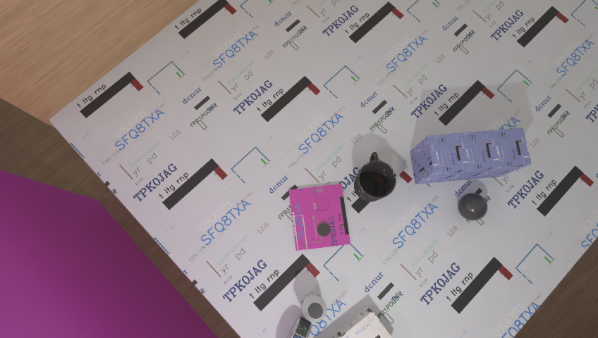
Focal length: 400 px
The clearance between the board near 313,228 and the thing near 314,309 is 99 mm.
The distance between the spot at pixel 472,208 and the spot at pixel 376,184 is 225 mm.
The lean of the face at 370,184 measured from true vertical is 90 deg.
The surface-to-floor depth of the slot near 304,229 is 3 mm.
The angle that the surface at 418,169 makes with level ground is 90 deg.
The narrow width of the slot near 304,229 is 37 mm.
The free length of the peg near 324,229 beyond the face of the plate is 10 mm.
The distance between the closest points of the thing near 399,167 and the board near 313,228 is 111 mm.
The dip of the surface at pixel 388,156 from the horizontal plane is 0 deg.
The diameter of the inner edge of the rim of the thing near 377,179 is 82 mm.
